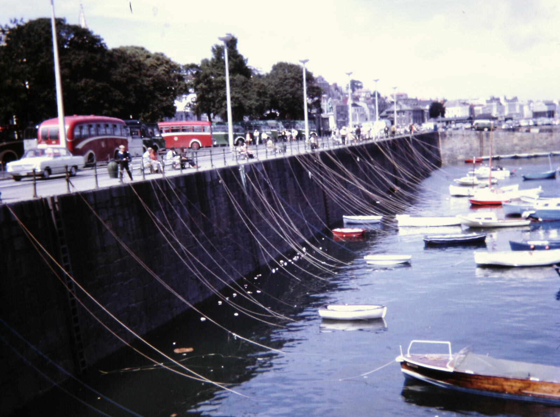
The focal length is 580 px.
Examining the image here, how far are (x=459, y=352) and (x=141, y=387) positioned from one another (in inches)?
401

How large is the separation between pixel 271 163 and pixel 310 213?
7785 millimetres

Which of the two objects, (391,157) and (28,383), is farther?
(391,157)

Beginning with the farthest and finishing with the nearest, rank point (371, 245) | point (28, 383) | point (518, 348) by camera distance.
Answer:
point (371, 245) → point (518, 348) → point (28, 383)

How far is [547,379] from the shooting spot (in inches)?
636

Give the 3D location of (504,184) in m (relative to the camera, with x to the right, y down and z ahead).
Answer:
(27.78, -2.99, 72.38)

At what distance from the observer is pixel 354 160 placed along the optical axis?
2271 inches

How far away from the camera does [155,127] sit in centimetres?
5628

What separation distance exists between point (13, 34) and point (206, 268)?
1713 inches

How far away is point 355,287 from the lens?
1115 inches

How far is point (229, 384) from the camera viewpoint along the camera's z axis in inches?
714

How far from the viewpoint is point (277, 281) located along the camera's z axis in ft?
98.8

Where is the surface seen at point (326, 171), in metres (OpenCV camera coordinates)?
(3.87, -3.13, 48.78)

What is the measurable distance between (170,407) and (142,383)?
1.64 meters

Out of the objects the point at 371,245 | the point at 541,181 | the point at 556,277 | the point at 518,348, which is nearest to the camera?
the point at 518,348

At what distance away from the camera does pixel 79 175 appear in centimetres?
2545

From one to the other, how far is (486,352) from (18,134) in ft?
170

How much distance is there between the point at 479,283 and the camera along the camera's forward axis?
28250 millimetres

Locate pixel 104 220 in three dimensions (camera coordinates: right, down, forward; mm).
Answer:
(-5920, 402, 19734)

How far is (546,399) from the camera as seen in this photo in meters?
15.9

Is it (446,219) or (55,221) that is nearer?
(55,221)

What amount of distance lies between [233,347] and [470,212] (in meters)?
35.8
